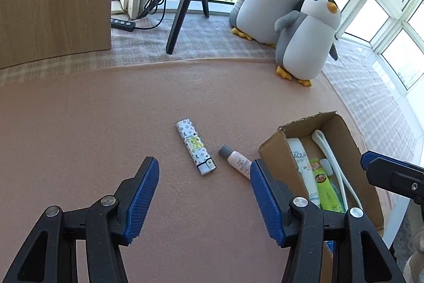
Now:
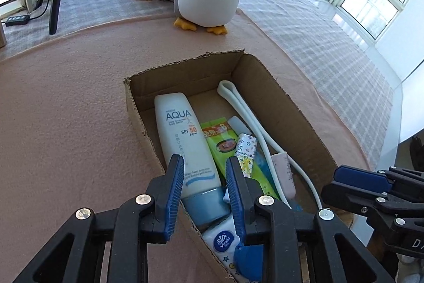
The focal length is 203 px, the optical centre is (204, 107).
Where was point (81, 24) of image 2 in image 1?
[197, 51]
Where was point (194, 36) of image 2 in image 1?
[290, 85]
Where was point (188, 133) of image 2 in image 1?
[306, 169]
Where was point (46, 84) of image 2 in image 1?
[180, 108]
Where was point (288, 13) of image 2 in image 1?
[345, 66]
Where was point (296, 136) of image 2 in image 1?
[357, 175]
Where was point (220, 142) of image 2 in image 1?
[317, 175]
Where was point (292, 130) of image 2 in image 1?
[355, 171]
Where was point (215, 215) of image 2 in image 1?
hidden
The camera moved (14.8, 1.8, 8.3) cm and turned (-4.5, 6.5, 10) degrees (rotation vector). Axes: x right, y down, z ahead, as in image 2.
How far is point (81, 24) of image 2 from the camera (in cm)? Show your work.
Same point in image 1: (197, 51)
Lens distortion: too large to triangulate
Depth by eye ≈ 30.2 cm
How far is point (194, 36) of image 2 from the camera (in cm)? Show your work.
Same point in image 1: (290, 85)
Lens distortion: too large to triangulate
Depth by eye ≈ 35.4 cm
